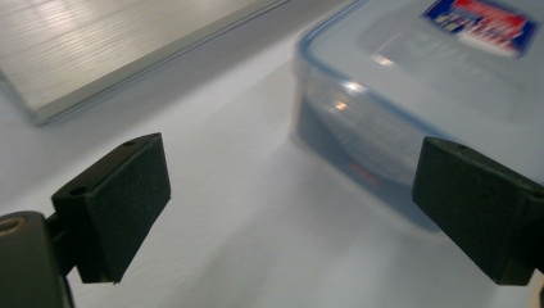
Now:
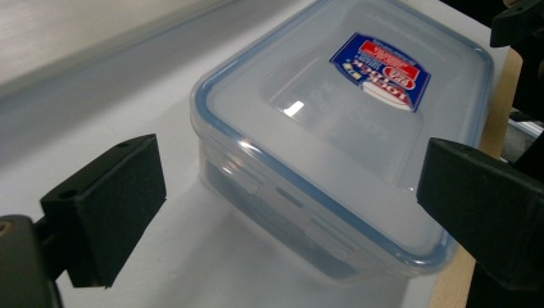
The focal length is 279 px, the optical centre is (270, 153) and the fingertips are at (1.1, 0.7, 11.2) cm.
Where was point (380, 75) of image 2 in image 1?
[478, 25]
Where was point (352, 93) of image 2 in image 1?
[447, 41]
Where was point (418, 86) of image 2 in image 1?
[524, 34]
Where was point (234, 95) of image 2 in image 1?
[334, 44]
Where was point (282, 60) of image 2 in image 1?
[376, 16]
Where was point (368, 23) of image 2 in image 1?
out of view
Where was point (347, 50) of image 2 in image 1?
[440, 6]
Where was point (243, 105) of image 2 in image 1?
[343, 52]
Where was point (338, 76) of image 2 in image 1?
[430, 28]
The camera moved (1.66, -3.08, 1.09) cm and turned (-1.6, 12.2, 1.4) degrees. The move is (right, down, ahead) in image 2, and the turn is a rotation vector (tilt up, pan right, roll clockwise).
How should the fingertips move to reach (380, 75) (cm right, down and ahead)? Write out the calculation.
In image 1: (478, 25)
Lens distortion: small
With the camera's turn undone = (478, 25) rotated by (1.6, -12.2, -1.4) degrees = (396, 28)
Disparity in y = 28 − 75 = -47 px
Pixels from centre = 28 − 153 = -125 px
Depth = (focal length × move down − pixels from centre × move ahead) ÷ disparity = (279 × (-3.08) − (-125) × 1.09) ÷ (-47) = (-859.32 − (-136.25)) ÷ (-47) = -723.07 ÷ (-47) = 15.4 cm
Right of the camera = (x − centre x) × depth ÷ focal length = (380 − 270) × 15.4 ÷ 279 = 6.1 cm
Down from the camera = (y − centre y) × depth ÷ focal length = (75 − 153) × 15.4 ÷ 279 = -4.3 cm
From the fingertips = (right, down, depth) − fingertips = (6.1, -4.3, 15.4) − (1.1, 0.7, 11.2) = (5.0, -5.0, 4.2) cm
Would closing now pinch that exact spot? no
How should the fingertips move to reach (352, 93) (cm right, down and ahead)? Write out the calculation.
In image 1: (447, 41)
Lens distortion: small
With the camera's turn undone = (447, 41) rotated by (1.6, -12.2, -1.4) degrees = (372, 40)
Disparity in y = 40 − 93 = -53 px
Pixels from centre = 40 − 153 = -113 px
Depth = (focal length × move down − pixels from centre × move ahead) ÷ disparity = (279 × (-3.08) − (-113) × 1.09) ÷ (-53) = (-859.32 − (-123.17)) ÷ (-53) = -736.15 ÷ (-53) = 13.9 cm
Right of the camera = (x − centre x) × depth ÷ focal length = (352 − 270) × 13.9 ÷ 279 = 4.1 cm
Down from the camera = (y − centre y) × depth ÷ focal length = (93 − 153) × 13.9 ÷ 279 = -3.0 cm
From the fingertips = (right, down, depth) − fingertips = (4.1, -3.0, 13.9) − (1.1, 0.7, 11.2) = (3.0, -3.7, 2.7) cm
Would closing now pinch that exact spot? no
